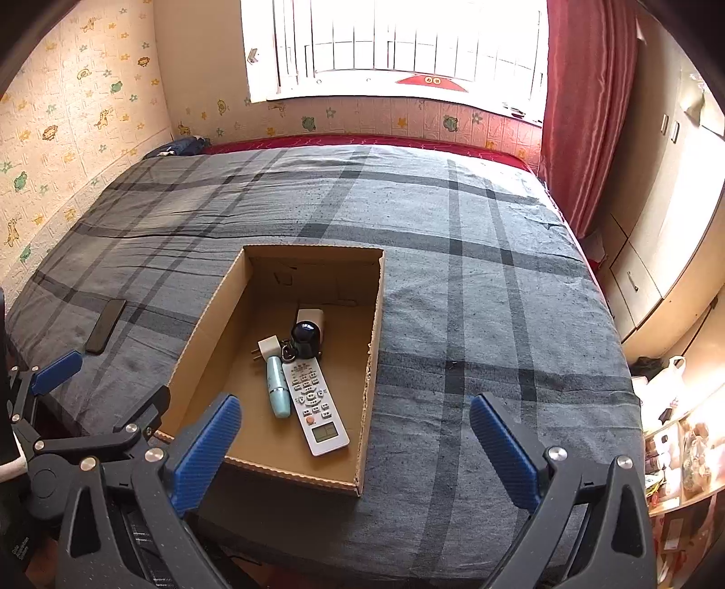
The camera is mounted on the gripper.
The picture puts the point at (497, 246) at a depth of 552 mm.
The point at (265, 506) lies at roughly 264 mm from the camera.
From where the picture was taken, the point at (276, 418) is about 338 mm away.
